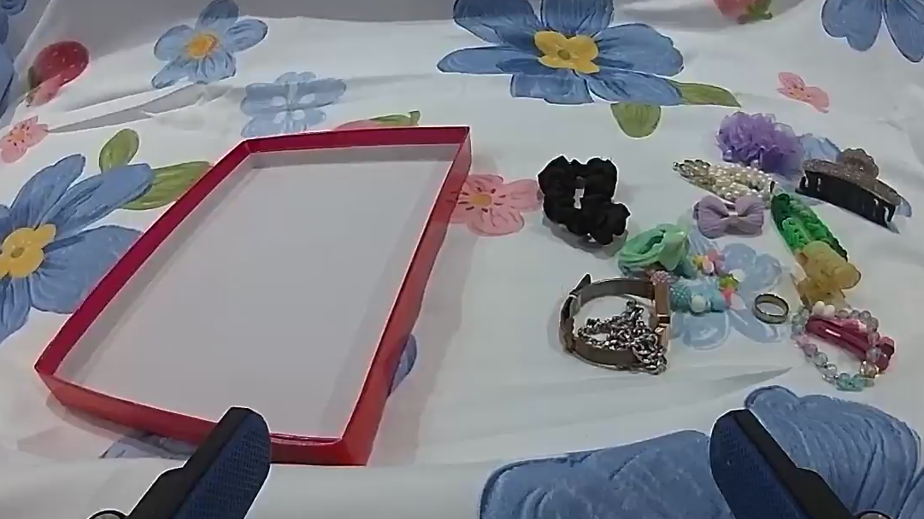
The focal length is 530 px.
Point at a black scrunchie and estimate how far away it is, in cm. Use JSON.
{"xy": [579, 193], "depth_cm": 35.3}
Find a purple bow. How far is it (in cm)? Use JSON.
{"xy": [716, 216], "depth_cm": 33.7}
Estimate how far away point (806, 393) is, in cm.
22.5
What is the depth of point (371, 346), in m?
0.27
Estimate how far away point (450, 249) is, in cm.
33.1
